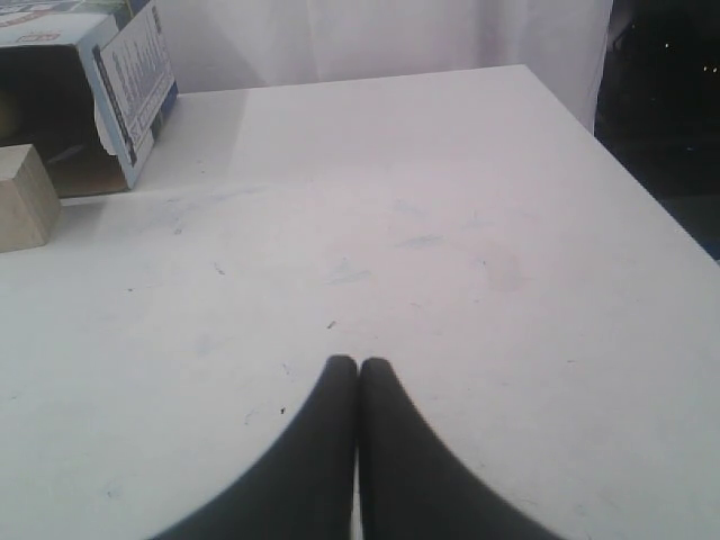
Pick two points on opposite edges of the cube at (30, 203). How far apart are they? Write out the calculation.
Actual size ≈ 7.1 cm
Opposite edges: (30, 144), (30, 248)
Size in pixels = 248 − 144 = 104 px
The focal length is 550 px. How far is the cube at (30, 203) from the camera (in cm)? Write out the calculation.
Depth = focal length × actual size / size in pixels = 550 × 7.1 / 104 = 37.5 cm
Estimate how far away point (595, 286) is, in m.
0.309
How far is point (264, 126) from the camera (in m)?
0.520
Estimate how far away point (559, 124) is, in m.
0.483
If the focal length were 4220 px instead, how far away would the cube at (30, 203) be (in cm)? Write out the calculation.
Depth = focal length × actual size / size in pixels = 4220 × 7.1 / 104 = 288.1 cm
